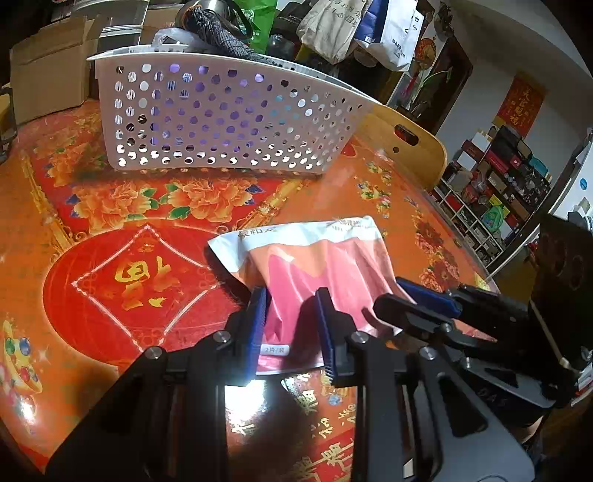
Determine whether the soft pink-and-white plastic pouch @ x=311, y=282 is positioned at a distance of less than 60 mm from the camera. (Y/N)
N

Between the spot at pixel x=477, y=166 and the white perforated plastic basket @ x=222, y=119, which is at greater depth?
spot at pixel x=477, y=166

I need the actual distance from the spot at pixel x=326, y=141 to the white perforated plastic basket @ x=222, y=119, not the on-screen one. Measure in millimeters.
116

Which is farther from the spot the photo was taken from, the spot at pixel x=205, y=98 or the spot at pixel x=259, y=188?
spot at pixel x=259, y=188

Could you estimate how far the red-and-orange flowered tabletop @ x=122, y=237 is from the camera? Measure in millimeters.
141

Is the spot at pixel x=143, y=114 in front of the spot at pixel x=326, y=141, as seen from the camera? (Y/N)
Y

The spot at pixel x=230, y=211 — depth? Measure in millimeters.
197

